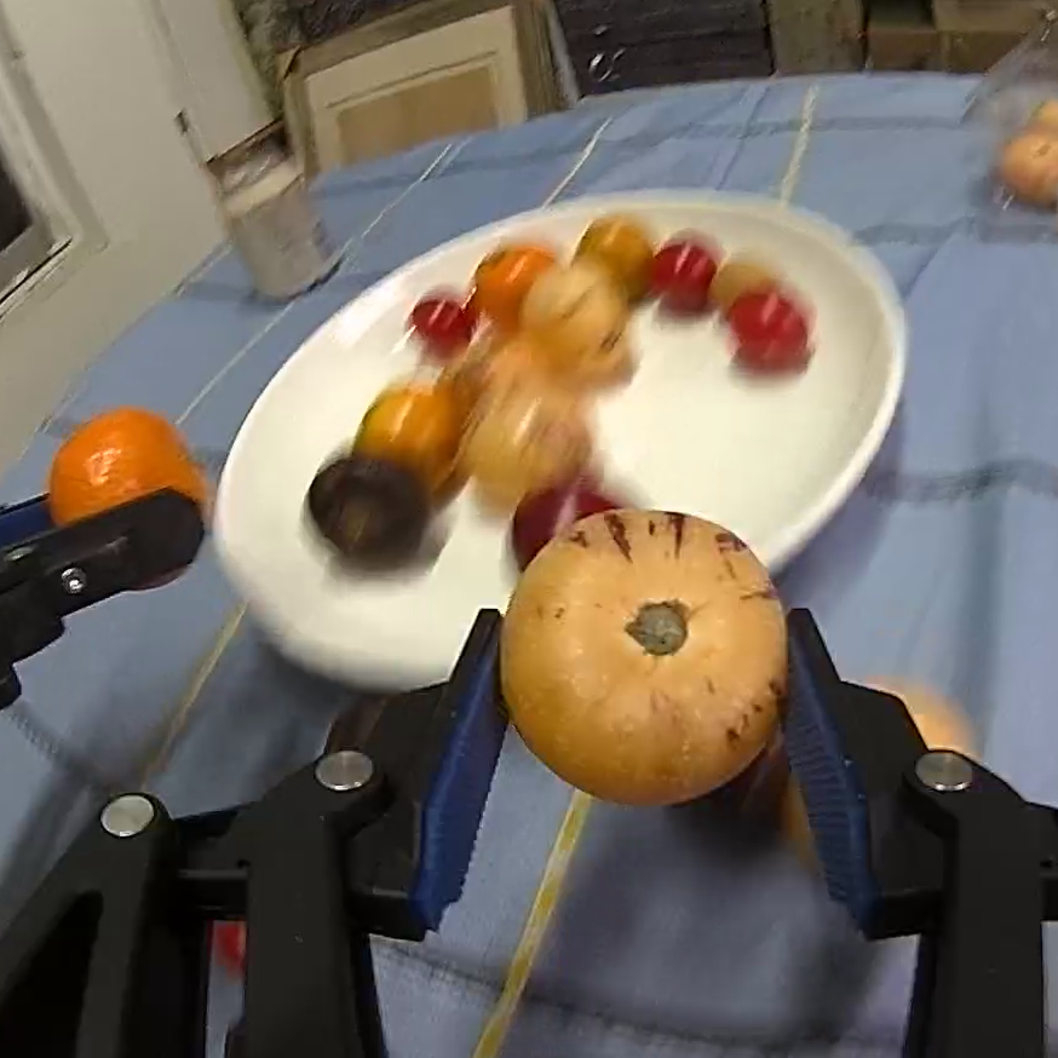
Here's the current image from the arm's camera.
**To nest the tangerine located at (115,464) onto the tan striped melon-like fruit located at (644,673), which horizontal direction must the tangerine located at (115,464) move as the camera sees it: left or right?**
Right.

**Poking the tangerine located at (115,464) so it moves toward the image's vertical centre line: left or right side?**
Left.

